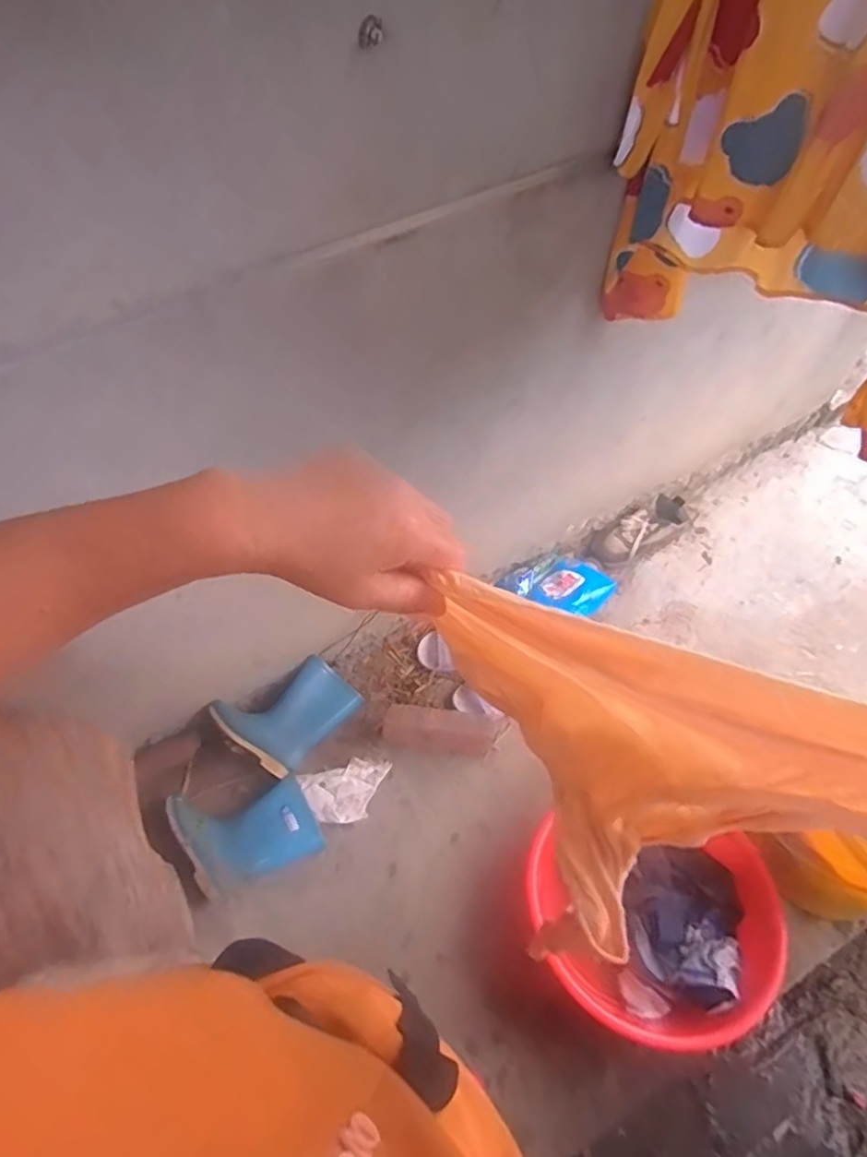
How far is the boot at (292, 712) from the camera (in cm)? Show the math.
Edges: (238, 746), (325, 661)
True size ≈ 26.0 cm
Size in pixels = √((325 − 238)² + (746 − 661)²) = 122 px
Focal length ≈ 650 px
Distance = focal length × true size ÷ size in pixels = 650 × 26.0 ÷ 122 = 138.5 cm
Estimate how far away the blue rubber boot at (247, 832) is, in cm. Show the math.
Edges: (183, 851), (306, 799)
True size ≈ 26.0 cm
Size in pixels = √((306 − 183)² + (851 − 799)²) = 134 px
Distance = focal length × true size ÷ size in pixels = 650 × 26.0 ÷ 134 = 126.1 cm
